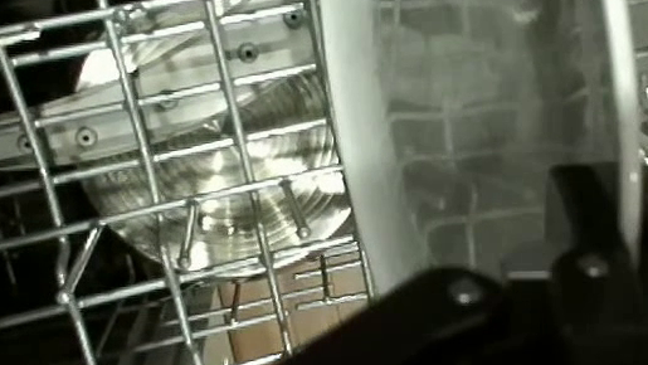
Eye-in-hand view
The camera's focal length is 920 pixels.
viewer distance to the point at (43, 14) (inches):
15.7
extra depth of the point at (15, 92) over the point at (452, 77) (inches):
6.0
the point at (321, 189) range from camera (inches):
17.1
the point at (165, 144) depth value (inches):
17.0
the point at (43, 14) distance from the point at (15, 92) (inches):
1.5
the point at (45, 248) observed depth (inches):
16.3
viewer distance to the point at (50, 355) (inches):
17.1
distance from the point at (45, 248) to the point at (165, 144) (inches):
2.6
